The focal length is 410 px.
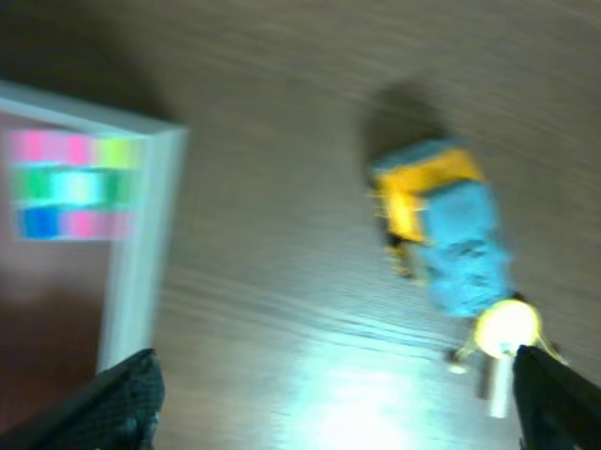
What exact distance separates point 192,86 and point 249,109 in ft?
0.122

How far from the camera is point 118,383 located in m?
0.080

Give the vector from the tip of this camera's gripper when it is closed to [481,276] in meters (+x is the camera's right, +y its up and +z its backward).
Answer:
(0.101, 0.004, -0.138)

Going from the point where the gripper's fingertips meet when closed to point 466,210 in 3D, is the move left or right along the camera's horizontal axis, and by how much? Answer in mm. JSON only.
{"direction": "right", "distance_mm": 87}

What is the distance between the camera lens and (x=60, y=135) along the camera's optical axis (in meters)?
0.202

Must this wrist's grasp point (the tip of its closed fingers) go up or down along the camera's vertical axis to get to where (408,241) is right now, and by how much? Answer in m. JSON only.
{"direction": "up", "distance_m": 0.024}

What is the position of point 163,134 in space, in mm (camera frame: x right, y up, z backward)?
(-70, 47, -214)

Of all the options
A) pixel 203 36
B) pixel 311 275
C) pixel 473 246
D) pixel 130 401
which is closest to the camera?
pixel 130 401

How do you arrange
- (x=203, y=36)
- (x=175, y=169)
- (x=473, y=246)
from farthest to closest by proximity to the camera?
1. (x=175, y=169)
2. (x=203, y=36)
3. (x=473, y=246)

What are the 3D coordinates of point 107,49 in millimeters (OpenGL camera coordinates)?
(-114, 104, -246)

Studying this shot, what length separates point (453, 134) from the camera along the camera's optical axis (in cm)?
27.7

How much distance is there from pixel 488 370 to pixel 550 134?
0.199 meters

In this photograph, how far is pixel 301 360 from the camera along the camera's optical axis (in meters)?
0.315

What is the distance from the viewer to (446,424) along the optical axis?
34.7 cm

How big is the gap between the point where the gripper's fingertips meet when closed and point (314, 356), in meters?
0.231

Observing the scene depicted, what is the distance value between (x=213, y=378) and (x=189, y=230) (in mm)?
117

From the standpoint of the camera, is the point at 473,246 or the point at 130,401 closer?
the point at 130,401

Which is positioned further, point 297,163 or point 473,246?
point 297,163

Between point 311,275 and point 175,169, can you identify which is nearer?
point 175,169

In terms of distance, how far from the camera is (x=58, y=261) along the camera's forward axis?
277 millimetres

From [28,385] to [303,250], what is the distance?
0.217 meters

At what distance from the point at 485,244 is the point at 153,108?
0.711ft

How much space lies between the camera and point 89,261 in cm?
27.9

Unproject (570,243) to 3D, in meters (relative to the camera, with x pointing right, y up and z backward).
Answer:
(0.216, -0.015, -0.309)

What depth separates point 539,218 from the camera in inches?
11.84

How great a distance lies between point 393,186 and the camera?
0.248m

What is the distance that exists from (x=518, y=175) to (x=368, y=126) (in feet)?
0.396
